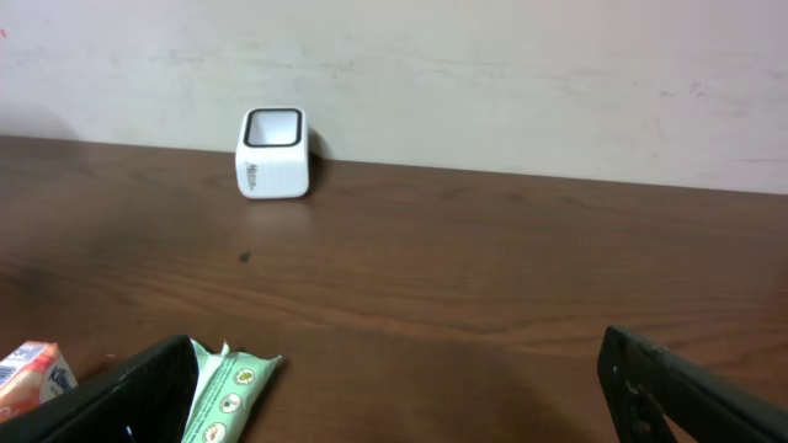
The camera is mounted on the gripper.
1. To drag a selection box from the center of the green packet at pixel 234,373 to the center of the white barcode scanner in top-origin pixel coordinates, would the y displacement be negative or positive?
negative
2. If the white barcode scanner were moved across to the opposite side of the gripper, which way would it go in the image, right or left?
right
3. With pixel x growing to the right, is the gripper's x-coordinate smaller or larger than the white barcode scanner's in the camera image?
larger
